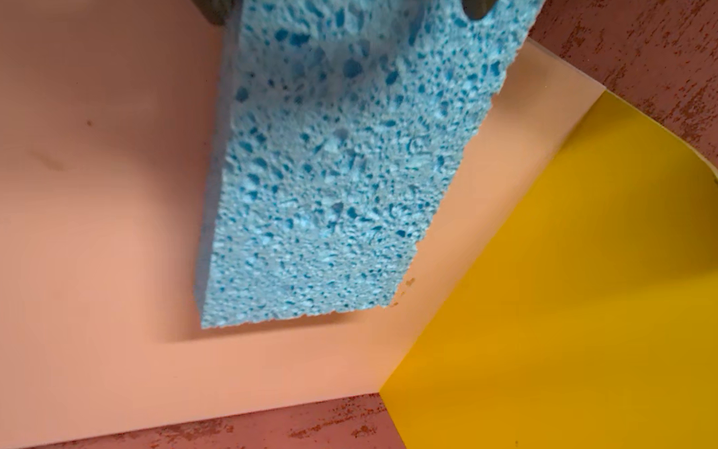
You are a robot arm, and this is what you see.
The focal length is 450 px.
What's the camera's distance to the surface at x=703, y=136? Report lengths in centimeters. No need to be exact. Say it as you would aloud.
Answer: forty-nine centimetres
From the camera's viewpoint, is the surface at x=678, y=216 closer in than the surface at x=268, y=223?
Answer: no
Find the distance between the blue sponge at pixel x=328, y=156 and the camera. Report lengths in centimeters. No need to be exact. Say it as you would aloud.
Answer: twelve centimetres
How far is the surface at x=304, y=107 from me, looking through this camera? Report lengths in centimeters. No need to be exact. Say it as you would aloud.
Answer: eleven centimetres
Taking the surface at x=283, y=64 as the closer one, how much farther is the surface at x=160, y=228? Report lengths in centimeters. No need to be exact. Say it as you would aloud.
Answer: four centimetres
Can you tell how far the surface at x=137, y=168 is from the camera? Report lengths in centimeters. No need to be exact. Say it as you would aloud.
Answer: twelve centimetres
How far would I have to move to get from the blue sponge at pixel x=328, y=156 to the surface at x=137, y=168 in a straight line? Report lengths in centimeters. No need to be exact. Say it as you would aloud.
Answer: five centimetres
